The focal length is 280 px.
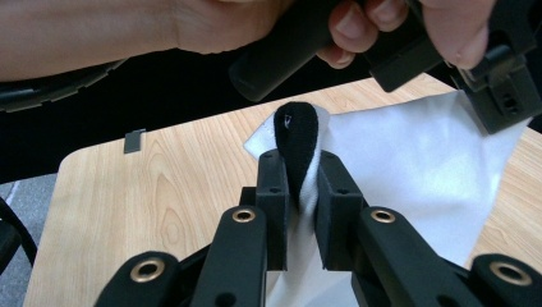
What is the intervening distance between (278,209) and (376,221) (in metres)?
0.025

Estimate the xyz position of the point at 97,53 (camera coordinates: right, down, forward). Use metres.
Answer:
(-0.051, -0.030, 0.082)

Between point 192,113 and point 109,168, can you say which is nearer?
point 109,168

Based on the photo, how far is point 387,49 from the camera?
128mm

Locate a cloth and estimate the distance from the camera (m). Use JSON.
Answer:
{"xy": [409, 159], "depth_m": 0.139}

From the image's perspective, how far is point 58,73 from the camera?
0.276 ft

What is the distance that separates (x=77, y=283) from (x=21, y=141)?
117.8 cm

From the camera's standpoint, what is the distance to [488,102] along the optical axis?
0.456 ft

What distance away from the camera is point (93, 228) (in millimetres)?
285

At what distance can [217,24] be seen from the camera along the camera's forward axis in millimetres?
88

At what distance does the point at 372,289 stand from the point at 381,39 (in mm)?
108

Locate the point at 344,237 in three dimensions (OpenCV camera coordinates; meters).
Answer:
(0.021, 0.023, 0.077)

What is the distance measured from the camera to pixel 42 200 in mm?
1319

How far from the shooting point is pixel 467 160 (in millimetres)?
150

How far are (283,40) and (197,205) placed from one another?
22.4 cm

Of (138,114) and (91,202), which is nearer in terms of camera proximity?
(91,202)

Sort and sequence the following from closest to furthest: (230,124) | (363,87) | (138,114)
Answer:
(230,124) < (363,87) < (138,114)

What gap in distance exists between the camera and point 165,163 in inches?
13.93
